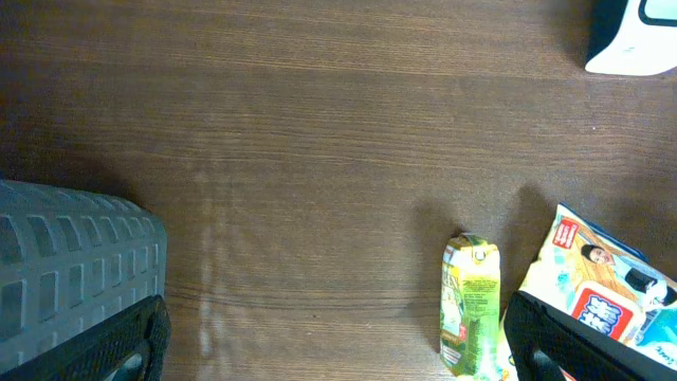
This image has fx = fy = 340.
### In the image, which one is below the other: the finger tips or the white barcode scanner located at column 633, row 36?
The finger tips appear below the white barcode scanner located at column 633, row 36 in the image.

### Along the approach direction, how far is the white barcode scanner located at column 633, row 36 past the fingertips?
29.7 cm from the fingertips.

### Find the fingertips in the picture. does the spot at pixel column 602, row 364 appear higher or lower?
In the picture, the spot at pixel column 602, row 364 appears lower than the fingertips.

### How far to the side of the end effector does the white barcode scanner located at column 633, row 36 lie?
28.8 cm to the right.

